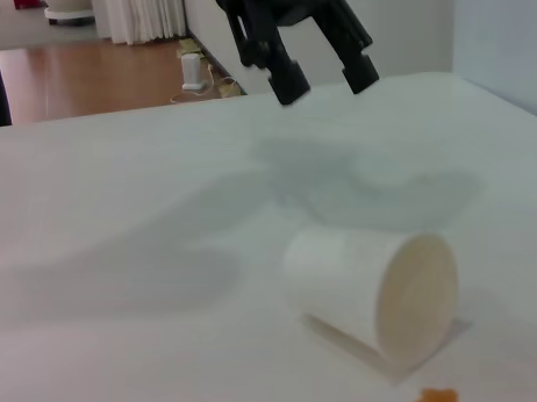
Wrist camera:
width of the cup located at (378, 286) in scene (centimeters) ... 5.7
